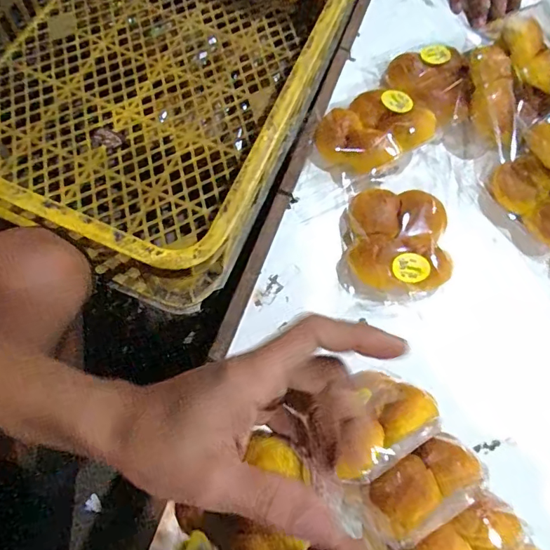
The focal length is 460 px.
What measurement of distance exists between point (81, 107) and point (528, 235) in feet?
1.917

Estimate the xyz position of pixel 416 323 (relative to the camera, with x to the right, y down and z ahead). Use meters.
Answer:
(0.151, 0.051, 0.524)

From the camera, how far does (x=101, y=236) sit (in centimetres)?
36.6

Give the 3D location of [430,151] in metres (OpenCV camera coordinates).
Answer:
(0.197, -0.160, 0.607)

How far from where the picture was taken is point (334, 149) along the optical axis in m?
0.557

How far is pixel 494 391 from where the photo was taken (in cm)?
52.1

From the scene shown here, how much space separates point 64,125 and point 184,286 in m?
0.283

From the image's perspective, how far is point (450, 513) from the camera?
37.4cm

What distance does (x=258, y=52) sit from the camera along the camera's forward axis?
0.649m

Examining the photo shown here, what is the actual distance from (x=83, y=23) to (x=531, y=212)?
65.6cm

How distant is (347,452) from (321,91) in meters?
0.455

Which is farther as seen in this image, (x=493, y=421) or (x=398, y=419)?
(x=493, y=421)

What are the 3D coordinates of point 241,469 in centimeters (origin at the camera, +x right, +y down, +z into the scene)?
(-1.6, 8.7, 20.9)

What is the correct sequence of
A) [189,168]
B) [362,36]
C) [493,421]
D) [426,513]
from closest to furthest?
[426,513]
[493,421]
[189,168]
[362,36]

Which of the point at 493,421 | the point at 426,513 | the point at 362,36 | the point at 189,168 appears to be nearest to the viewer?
the point at 426,513

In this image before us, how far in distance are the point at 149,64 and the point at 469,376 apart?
0.568 metres

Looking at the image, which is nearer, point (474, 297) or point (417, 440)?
point (417, 440)

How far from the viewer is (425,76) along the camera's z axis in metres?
0.613

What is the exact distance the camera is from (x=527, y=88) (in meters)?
0.596

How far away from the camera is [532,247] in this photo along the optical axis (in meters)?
0.575

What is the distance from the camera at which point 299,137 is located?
1.902 feet

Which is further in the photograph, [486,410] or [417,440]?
[486,410]

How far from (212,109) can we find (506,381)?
480 millimetres
